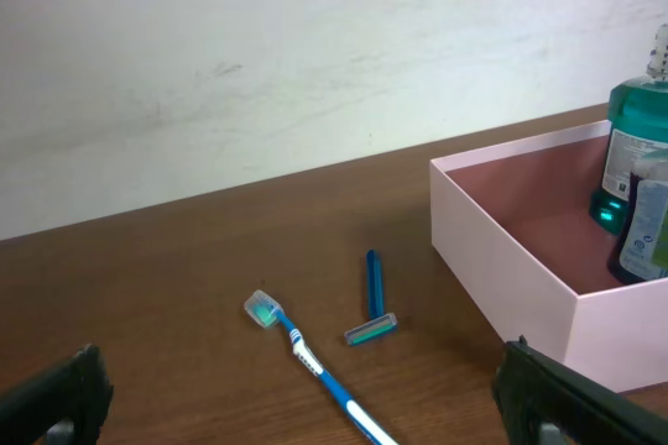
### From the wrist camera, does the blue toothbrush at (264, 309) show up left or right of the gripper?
Left

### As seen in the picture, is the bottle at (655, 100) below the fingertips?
No

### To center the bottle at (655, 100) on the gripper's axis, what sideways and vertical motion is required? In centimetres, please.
Right by 25.7 centimeters, then up by 2.5 centimeters

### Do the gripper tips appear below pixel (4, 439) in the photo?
No

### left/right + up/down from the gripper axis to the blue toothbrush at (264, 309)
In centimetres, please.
Left by 3.6 centimeters, then down by 15.2 centimeters

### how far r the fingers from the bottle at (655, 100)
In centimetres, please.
34.7 centimeters

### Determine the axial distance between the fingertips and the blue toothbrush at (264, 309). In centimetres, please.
21.4 centimeters

